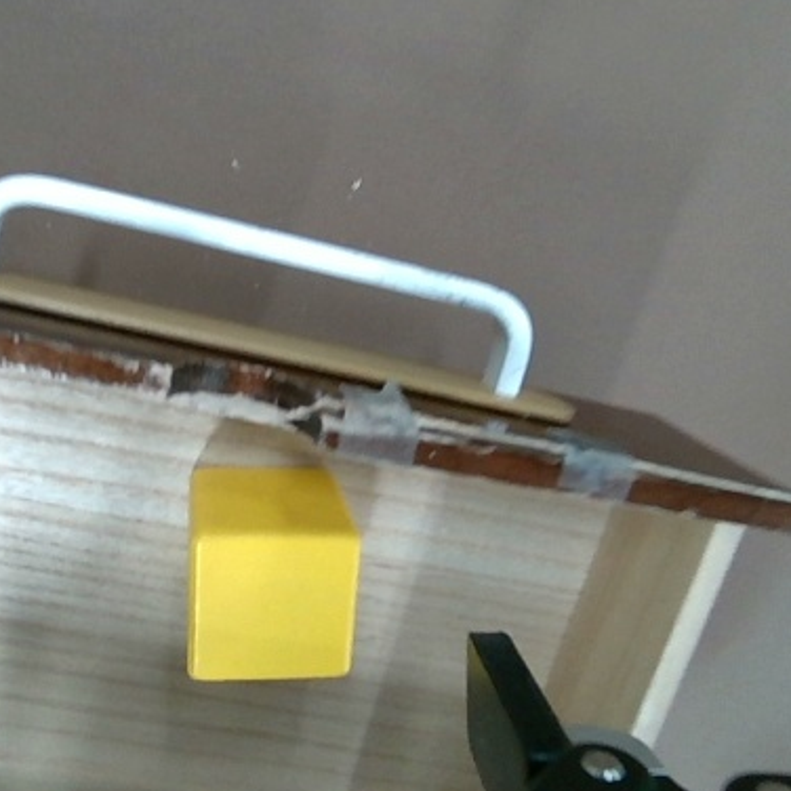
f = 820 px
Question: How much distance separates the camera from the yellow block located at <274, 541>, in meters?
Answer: 0.224 m

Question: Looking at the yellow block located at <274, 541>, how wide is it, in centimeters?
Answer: 4.6 cm

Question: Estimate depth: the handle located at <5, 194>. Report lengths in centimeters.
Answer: 21.4 cm

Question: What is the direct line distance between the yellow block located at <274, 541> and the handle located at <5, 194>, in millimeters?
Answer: 118 mm

